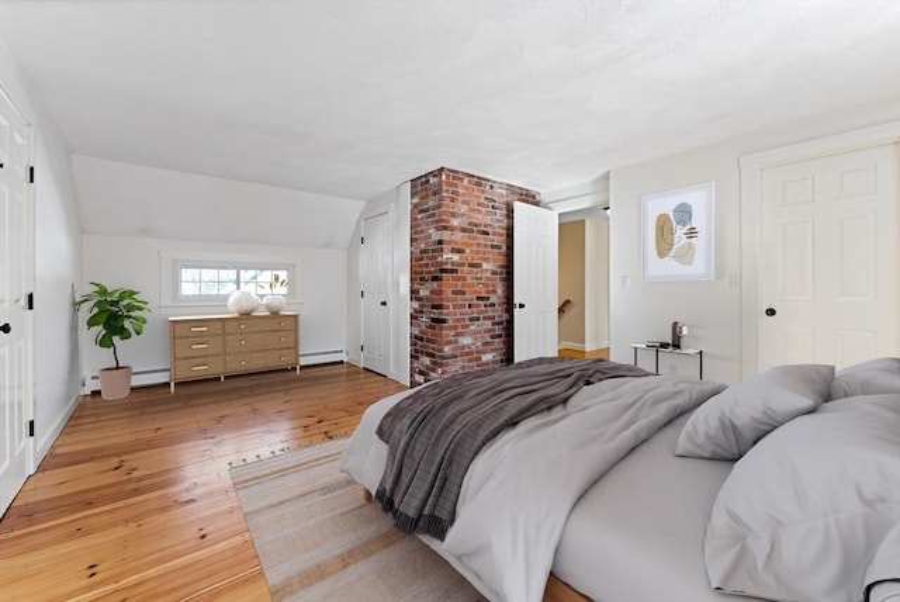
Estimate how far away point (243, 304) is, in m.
4.758
